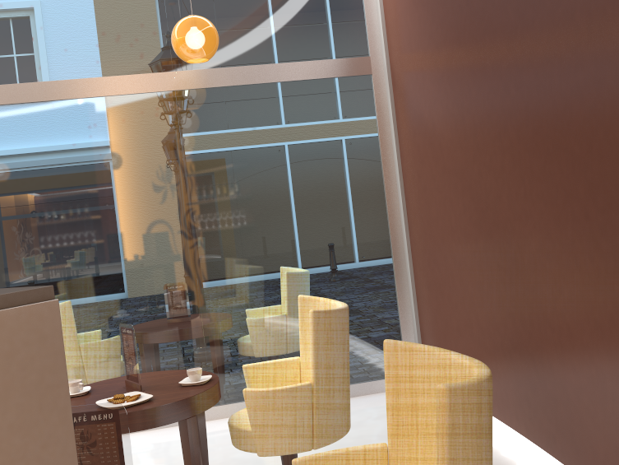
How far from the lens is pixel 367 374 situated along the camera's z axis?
575 centimetres

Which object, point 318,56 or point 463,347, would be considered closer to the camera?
point 463,347

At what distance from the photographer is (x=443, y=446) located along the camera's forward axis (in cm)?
179

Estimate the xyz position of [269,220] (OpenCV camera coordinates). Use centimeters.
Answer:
(-31, -9, 560)

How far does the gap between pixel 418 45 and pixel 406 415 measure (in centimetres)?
326

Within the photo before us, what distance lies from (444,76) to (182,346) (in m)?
2.73

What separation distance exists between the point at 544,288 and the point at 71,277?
3.39 m

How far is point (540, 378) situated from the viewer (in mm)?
3758

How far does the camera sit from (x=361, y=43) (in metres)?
5.73

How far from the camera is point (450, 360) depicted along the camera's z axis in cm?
226

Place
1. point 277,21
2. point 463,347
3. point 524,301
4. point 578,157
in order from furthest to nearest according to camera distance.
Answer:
point 277,21, point 463,347, point 524,301, point 578,157

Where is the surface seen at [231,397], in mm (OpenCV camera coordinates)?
(-593, 1249, 5561)

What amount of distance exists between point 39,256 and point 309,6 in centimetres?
277

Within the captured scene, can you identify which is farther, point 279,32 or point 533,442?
point 279,32

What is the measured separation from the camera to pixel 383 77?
5752mm

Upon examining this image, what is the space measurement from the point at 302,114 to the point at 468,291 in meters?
1.95

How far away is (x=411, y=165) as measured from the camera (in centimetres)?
547

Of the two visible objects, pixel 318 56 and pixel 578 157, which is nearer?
pixel 578 157

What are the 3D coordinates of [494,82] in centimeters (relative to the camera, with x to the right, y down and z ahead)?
(99, -80, 388)

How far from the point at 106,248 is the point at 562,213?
11.1 ft

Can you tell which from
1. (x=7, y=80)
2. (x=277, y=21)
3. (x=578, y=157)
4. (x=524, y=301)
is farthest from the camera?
(x=277, y=21)

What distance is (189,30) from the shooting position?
442cm

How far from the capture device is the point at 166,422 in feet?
11.0
